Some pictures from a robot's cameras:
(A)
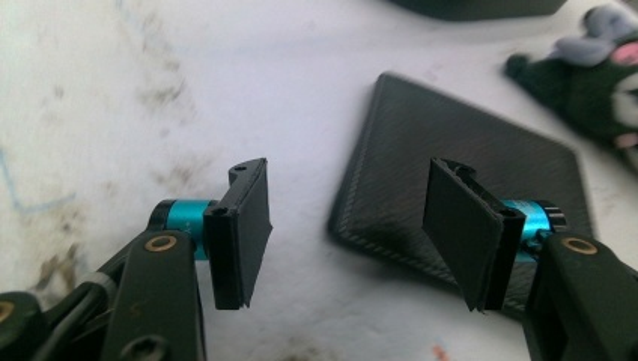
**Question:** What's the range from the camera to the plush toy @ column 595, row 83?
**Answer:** 194 mm

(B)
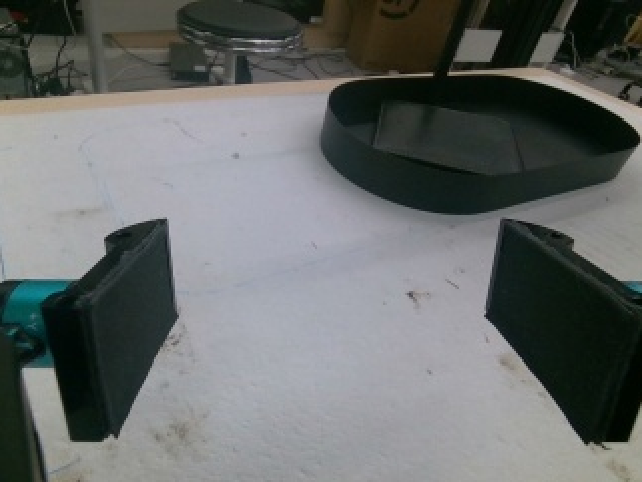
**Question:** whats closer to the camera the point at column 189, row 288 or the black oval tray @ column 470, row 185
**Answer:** the point at column 189, row 288

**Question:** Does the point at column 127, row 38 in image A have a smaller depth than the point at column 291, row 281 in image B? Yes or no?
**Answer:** yes

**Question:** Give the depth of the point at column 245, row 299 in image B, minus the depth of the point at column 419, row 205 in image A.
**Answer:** 62 mm

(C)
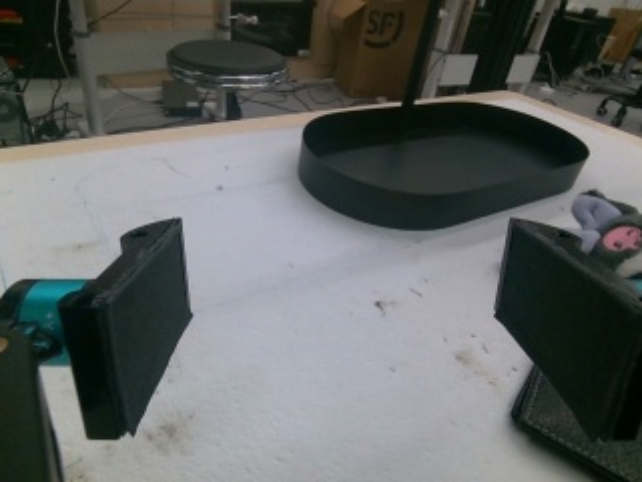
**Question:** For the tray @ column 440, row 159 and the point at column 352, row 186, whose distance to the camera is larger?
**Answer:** the tray @ column 440, row 159

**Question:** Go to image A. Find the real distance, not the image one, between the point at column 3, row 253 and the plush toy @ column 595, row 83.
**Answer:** 283 mm

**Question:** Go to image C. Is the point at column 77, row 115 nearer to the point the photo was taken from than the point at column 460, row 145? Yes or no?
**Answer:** no

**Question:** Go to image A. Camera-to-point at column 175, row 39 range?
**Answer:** 147 mm

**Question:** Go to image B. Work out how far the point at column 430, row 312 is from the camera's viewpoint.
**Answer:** 215 mm

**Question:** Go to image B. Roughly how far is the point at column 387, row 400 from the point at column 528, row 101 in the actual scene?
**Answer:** 405 mm

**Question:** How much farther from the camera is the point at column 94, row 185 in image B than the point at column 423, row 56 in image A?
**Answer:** 37 mm

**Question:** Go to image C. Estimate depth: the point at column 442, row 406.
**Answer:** 197 mm

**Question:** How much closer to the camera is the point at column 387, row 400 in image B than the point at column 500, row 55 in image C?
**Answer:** 1267 mm

